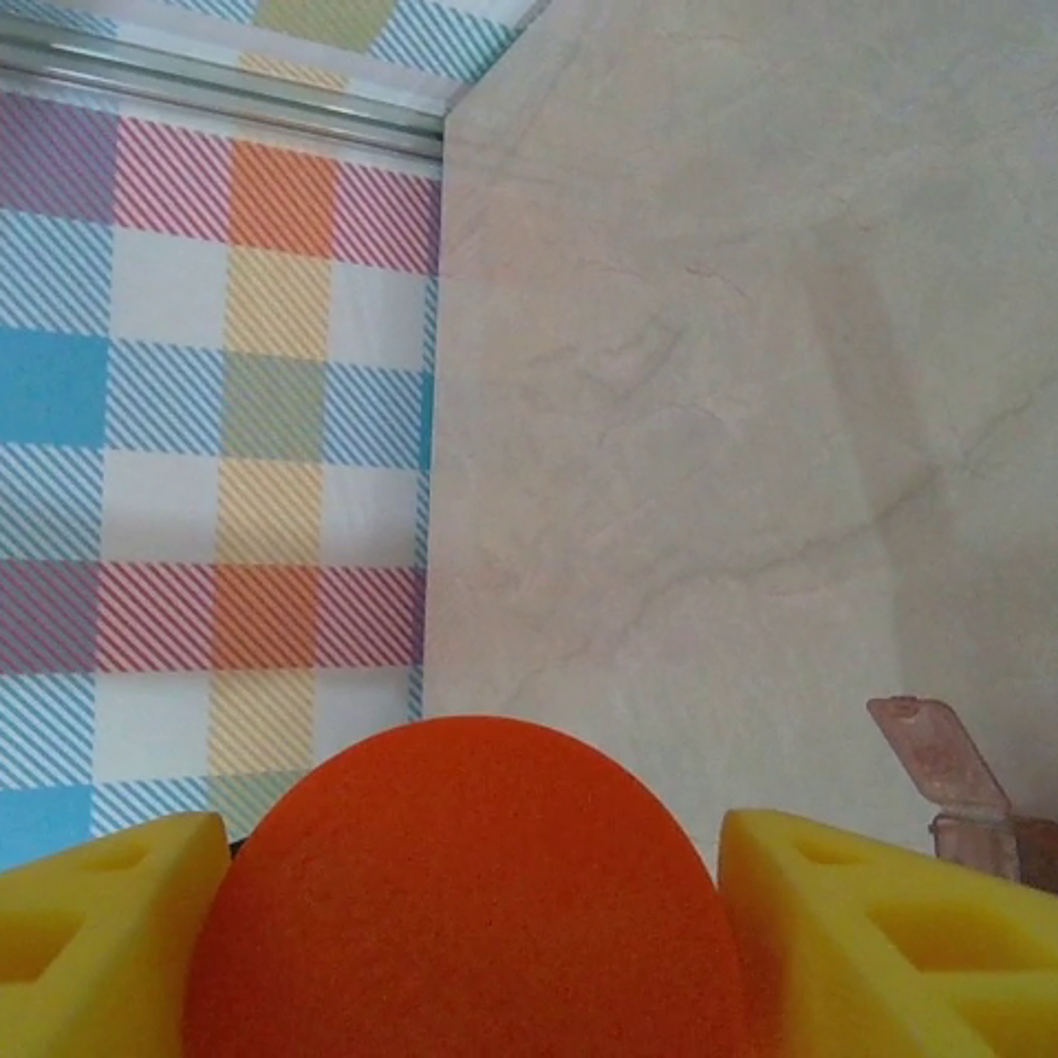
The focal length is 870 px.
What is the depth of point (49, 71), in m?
0.641
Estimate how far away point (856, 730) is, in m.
0.311
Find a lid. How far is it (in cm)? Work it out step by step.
Position in the image: (922, 728)
Opposite edges: (902, 696), (976, 814)
Size in pixels = √((976 - 902)² + (814 - 696)²) = 139 px
Actual size ≈ 4.1 cm
Distance from the camera = focal length × actual size / size in pixels = 870 × 4.1 / 139 = 25.7 cm
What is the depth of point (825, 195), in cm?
33.4
